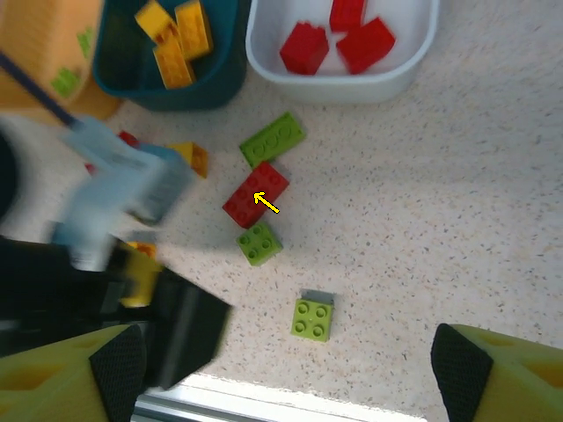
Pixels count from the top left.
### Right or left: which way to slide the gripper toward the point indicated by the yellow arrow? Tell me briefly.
Easy: left.

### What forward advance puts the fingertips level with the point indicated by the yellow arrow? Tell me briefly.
24.2 centimeters along the approach axis.

